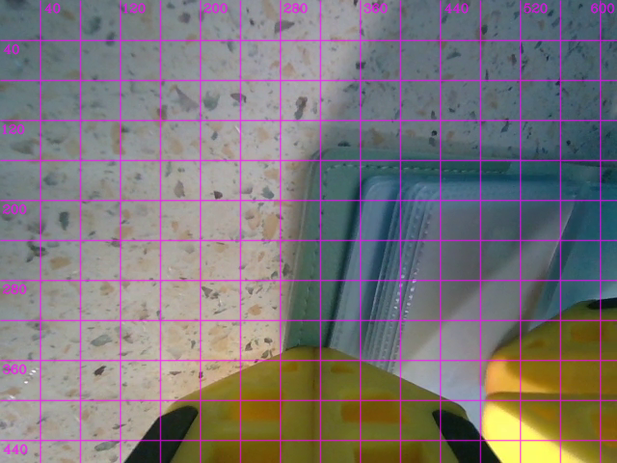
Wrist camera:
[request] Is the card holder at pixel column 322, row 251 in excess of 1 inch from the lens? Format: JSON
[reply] {"answer": true}
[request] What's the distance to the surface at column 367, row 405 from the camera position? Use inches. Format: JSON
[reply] {"answer_in": 2.8}
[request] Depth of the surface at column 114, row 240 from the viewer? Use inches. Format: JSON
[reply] {"answer_in": 2.6}
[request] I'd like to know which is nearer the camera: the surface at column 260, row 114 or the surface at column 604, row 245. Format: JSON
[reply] {"answer": "surface at column 260, row 114"}
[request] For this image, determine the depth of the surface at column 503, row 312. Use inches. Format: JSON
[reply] {"answer_in": 4.2}
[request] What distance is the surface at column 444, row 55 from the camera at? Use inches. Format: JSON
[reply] {"answer_in": 3.2}
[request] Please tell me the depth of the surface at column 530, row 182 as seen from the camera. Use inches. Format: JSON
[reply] {"answer_in": 3.8}
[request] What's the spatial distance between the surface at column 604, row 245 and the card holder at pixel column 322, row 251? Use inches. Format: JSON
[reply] {"answer_in": 4.5}
